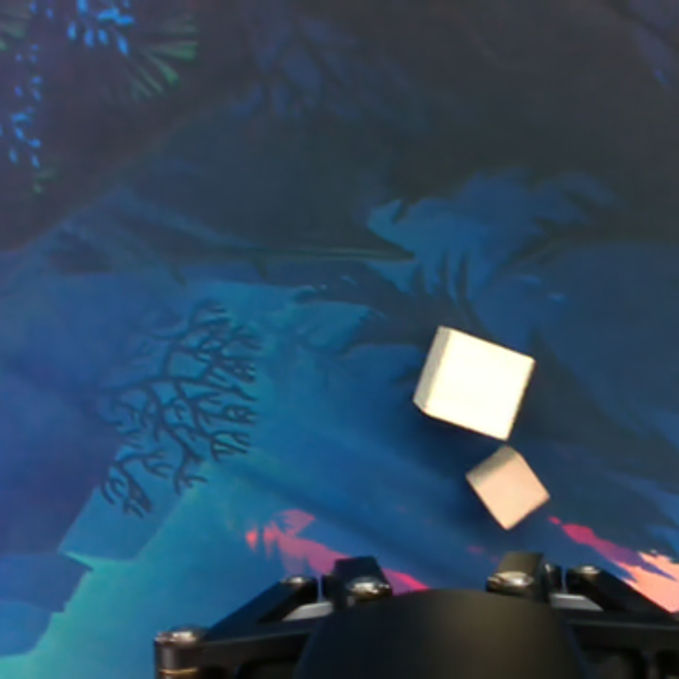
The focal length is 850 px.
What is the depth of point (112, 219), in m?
0.297
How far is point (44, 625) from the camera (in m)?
0.301
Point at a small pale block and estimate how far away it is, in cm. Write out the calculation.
Pixel: (468, 395)
Edges: (457, 426), (487, 342)
Span in the image = sqrt((487 - 457)**2 + (426 - 342)**2) = 89 px
Physical span ~ 3.0 cm
Depth = focal length * physical span / span in the image = 850 * 3.0 / 89 = 28.7 cm
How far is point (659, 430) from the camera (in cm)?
33.3
